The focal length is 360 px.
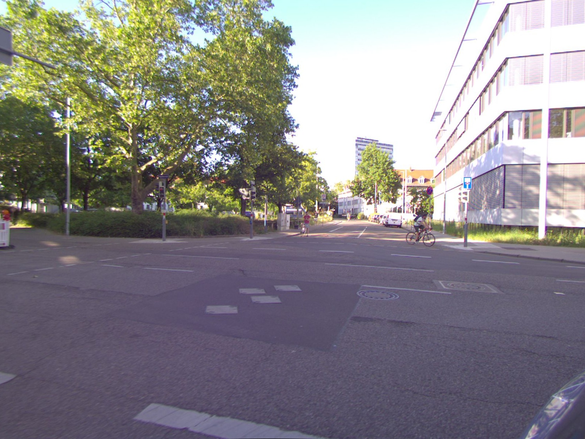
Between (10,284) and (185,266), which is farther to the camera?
(185,266)

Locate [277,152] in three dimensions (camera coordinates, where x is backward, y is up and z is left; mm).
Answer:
(-28475, 5070, 1236)

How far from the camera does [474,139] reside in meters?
38.6

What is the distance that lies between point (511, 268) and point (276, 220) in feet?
78.3

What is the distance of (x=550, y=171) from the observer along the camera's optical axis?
2648 cm

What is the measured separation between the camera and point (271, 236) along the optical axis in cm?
2366

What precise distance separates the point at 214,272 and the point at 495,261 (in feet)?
32.2

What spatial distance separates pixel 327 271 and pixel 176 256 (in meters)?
5.54

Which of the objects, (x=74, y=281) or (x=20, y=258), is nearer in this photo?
(x=74, y=281)

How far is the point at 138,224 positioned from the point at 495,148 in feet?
89.2

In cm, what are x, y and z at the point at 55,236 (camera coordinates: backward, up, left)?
(-2044, -93, 1387)

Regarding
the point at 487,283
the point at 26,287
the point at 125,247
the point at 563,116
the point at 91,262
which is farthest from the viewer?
the point at 563,116

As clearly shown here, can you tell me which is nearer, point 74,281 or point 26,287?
point 26,287

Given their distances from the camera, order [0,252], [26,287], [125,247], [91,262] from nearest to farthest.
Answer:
1. [26,287]
2. [91,262]
3. [0,252]
4. [125,247]

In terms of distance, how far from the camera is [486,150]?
34272 millimetres

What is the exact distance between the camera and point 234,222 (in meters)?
23.5

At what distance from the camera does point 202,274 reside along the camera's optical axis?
8.46m

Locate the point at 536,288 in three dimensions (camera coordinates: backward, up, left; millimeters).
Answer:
(-7812, -1365, -5027)

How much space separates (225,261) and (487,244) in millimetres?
15096

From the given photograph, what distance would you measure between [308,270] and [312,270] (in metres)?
0.11

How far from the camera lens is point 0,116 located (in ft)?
79.6

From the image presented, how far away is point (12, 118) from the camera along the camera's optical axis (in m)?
26.4

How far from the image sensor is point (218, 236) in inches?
852
